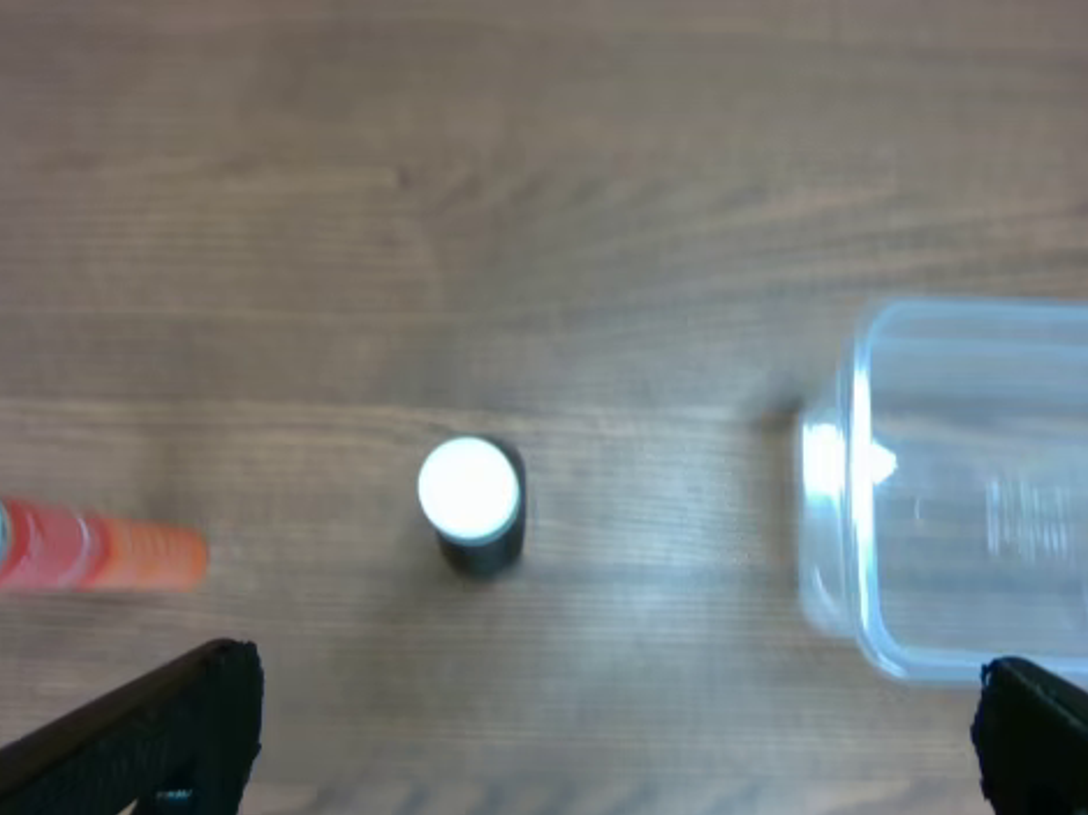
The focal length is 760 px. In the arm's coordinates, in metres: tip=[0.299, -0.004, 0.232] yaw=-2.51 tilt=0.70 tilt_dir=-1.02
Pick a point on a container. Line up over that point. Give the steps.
Container: at (1079, 461)
Spot straight below the gripper: (571, 629)
Error right in the image: about 0.243 m
Error up in the image: about 0.080 m
Image right, in the arm's axes = (cos(yaw), sin(yaw)) = (cos(-2.51), sin(-2.51)) = (-0.807, -0.590)
Image up, in the arm's axes = (-sin(yaw), cos(yaw)) = (0.590, -0.807)
Move = error right * image right + error up * image up = 0.243 * (-0.807, -0.590) + 0.080 * (0.590, -0.807) = (-0.149, -0.208) m
New position = tip + move = (0.299, -0.004) + (-0.149, -0.208) = (0.150, -0.212) m
Distance to move = sqrt((-0.149)^2 + (-0.208)^2) = 0.256 m
Lined up before the move (within 0.02 m)? 0.256 >= 0.02, so no
